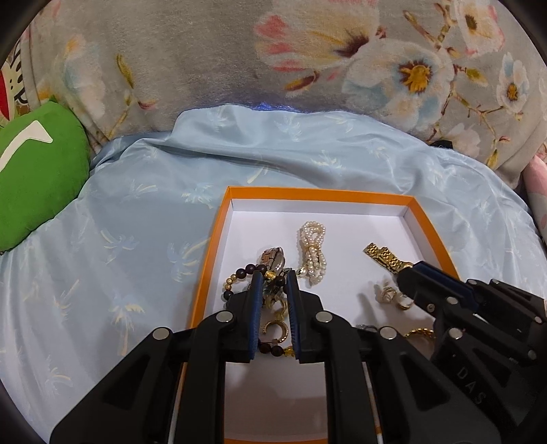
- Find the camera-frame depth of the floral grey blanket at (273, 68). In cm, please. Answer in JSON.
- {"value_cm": 25.0}
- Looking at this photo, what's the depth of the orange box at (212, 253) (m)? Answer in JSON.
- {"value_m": 0.149}
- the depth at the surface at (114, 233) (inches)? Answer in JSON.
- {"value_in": 6.9}
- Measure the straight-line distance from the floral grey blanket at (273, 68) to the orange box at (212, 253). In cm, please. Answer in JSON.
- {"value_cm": 27.2}
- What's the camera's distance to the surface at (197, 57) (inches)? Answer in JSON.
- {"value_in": 8.8}
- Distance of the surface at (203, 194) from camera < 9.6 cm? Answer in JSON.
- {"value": false}
